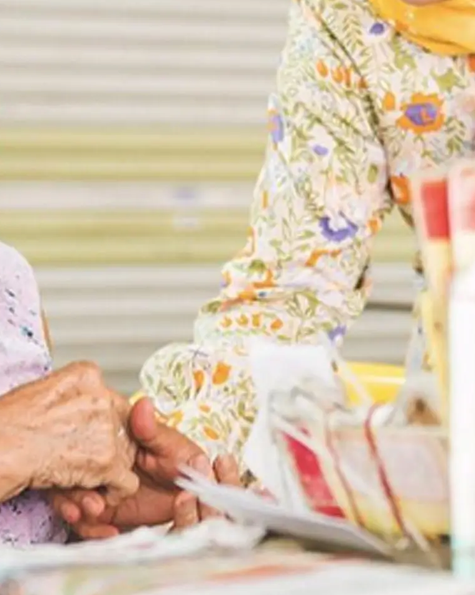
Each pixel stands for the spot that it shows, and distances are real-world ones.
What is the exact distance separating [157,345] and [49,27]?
1092mm

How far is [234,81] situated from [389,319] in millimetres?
1032

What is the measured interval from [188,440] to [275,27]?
4443 millimetres

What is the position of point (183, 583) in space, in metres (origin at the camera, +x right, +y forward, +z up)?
(-0.04, 1.40, -0.20)

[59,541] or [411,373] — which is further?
[59,541]

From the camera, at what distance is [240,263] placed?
2.66m

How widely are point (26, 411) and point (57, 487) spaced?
12cm

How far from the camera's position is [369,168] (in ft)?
8.81

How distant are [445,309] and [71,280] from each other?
4.84 metres

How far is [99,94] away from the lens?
6.28 metres

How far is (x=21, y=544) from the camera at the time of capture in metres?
2.33

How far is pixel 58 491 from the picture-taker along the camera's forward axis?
2.31m

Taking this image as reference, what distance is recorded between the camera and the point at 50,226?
6.18m

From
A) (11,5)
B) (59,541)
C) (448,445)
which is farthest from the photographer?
(11,5)

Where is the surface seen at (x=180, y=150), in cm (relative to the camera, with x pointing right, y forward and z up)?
(-19, 644, 49)

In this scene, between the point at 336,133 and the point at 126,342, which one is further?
the point at 126,342

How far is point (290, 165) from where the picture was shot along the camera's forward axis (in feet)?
8.73

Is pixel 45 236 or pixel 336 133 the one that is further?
pixel 45 236

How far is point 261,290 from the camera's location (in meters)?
2.62

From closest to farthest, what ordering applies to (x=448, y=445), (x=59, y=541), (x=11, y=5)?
(x=448, y=445)
(x=59, y=541)
(x=11, y=5)

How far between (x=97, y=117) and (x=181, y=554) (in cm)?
476

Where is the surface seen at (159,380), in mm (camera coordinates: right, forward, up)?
(-98, 2448, -104)

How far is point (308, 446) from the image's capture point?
5.28 feet
